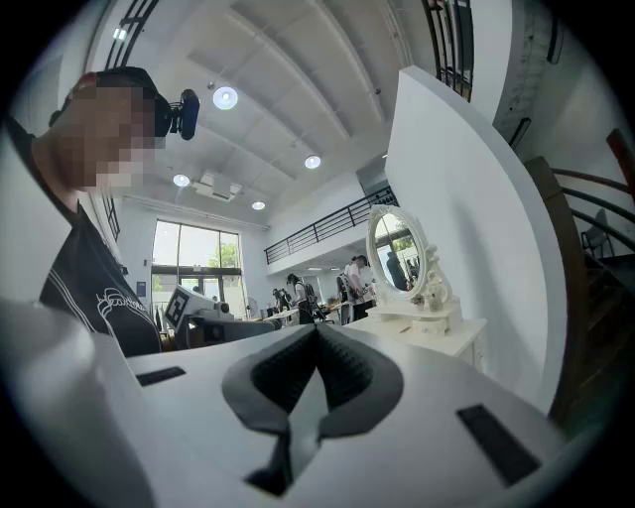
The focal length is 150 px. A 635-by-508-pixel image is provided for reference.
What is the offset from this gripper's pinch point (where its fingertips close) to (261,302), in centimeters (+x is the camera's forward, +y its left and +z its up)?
(543.4, 222.5, -194.3)

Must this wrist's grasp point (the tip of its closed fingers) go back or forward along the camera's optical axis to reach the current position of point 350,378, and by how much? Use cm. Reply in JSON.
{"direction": "back", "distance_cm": 3.8}

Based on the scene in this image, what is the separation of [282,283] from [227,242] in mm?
2923

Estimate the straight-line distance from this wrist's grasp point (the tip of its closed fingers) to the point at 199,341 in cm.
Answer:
18.0

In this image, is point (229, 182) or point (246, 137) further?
point (229, 182)

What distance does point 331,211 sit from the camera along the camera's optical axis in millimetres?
5166

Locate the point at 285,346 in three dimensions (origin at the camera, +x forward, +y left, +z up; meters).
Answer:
(0.076, 0.019, -0.054)

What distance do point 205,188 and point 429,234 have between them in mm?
6067

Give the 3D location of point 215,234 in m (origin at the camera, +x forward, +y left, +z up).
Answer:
(5.081, 3.915, 0.648)

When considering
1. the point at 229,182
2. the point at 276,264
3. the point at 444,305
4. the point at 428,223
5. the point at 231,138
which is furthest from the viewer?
the point at 276,264

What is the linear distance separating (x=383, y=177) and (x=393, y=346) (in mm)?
5571

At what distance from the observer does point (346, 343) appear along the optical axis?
0.079 m

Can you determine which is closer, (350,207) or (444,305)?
(444,305)

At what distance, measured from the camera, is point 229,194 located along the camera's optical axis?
14.065ft

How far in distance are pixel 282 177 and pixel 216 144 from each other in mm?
2515

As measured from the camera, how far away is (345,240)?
482.5 centimetres

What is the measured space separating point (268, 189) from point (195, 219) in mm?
2984

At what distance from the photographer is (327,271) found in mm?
6571

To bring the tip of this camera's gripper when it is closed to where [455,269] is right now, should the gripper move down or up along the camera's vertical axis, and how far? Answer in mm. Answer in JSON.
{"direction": "down", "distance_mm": 114}

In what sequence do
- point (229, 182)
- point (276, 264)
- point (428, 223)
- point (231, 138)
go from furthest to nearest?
point (276, 264) → point (229, 182) → point (231, 138) → point (428, 223)

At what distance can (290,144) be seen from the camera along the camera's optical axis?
4.156m

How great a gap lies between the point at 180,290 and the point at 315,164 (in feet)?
16.976

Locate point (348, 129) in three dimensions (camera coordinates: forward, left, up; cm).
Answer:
(417.8, -103.1, 411.2)

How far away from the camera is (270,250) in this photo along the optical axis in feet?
21.232

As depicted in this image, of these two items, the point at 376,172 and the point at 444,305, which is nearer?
the point at 444,305

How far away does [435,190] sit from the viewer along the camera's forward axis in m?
1.009

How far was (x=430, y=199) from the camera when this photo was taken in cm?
123.3
